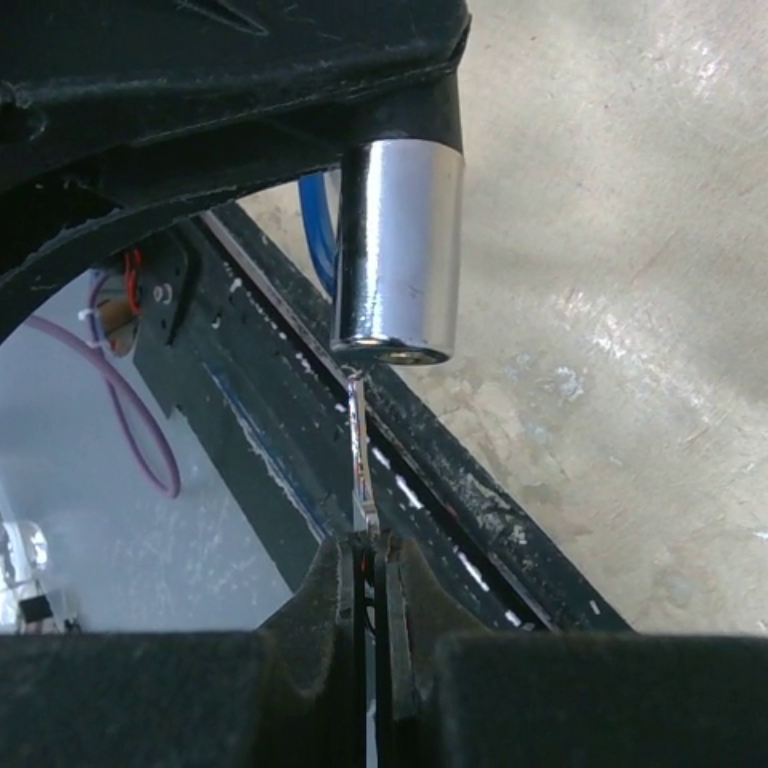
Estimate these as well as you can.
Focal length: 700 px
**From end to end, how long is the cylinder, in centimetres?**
4.3 cm

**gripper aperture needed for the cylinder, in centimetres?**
2.3 cm

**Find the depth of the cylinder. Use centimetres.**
13.1 cm

